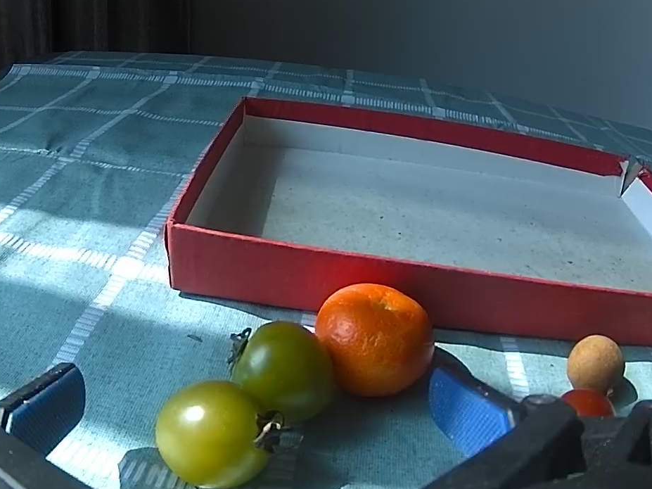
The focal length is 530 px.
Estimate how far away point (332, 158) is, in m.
0.356
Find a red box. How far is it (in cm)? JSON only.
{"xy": [508, 233], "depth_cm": 28.6}
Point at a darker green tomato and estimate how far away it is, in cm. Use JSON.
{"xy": [280, 366], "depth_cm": 15.4}
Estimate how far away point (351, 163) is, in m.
0.351
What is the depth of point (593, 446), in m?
0.075
